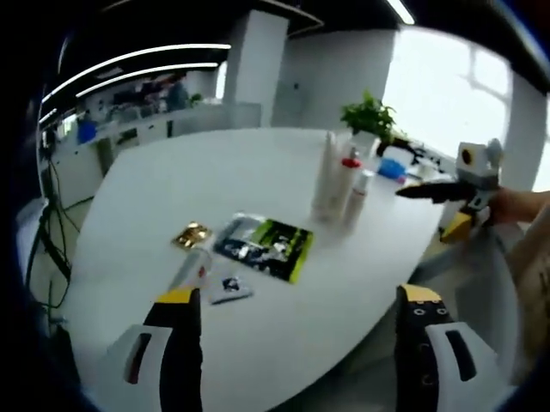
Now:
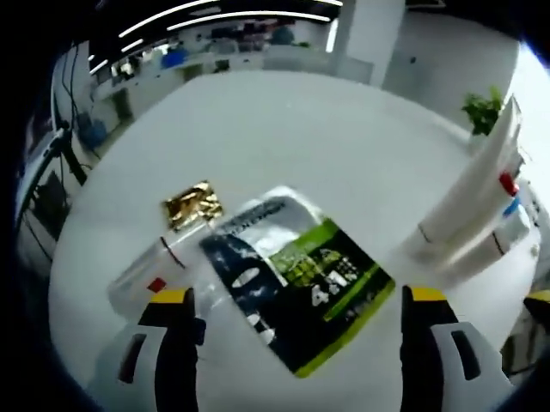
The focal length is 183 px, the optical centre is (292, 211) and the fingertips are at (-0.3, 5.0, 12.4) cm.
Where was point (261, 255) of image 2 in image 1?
[245, 242]
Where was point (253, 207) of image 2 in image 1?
[228, 225]
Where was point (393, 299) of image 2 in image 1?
[315, 241]
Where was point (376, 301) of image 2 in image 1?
[306, 244]
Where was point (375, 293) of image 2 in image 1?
[303, 241]
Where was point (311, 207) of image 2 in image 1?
[256, 217]
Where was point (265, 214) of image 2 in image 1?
[236, 226]
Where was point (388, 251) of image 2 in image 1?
[303, 223]
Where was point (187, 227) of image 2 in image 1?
[200, 244]
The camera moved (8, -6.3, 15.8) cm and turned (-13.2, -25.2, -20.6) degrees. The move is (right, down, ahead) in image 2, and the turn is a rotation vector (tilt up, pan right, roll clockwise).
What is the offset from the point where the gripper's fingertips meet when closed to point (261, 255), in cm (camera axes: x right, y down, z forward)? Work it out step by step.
In image 1: (245, 242)
Lens distortion: small
With the camera's turn undone = (245, 242) rotated by (13.2, 25.2, 20.6) degrees = (325, 196)
Disparity in x = 325 - 261 = 64 px
Pixels from centre = 325 - 292 = 33 px
Depth = (focal length * move right - pixels from centre * move ahead) / disparity = (183 * 8 - 33 * 15.8) / 64 = (1464 - 521.4) / 64 = 942.6 / 64 = 14.7 cm
Right of the camera ~ -2.6 cm
Down from the camera ~ 3.7 cm
From the fingertips = (right, down, depth) - fingertips = (-2.6, 3.7, 14.7) - (-0.3, 5.0, 12.4) = (-2.3, -1.3, 2.3) cm
Between the fingers? no
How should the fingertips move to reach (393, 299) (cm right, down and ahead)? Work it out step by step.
In image 1: (315, 241)
Lens distortion: too large to triangulate
Depth by eye ~ 13.7 cm
Right of the camera ~ 9.4 cm
Down from the camera ~ 8.2 cm
From the fingertips = (right, down, depth) - fingertips = (9.4, 8.2, 13.7) - (-0.3, 5.0, 12.4) = (9.7, 3.2, 1.3) cm
Between the fingers? no
